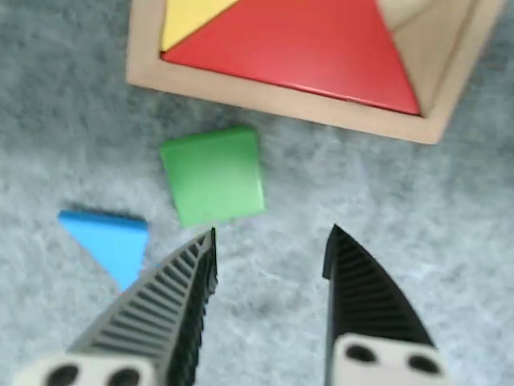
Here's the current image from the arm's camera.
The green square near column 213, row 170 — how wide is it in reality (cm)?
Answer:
3.4 cm
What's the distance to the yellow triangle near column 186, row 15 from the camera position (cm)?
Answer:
I'd say 11.1 cm.
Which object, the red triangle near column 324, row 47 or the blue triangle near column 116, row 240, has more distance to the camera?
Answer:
The blue triangle, it's more distant.
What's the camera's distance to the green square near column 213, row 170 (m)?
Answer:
0.136 m, roughly.
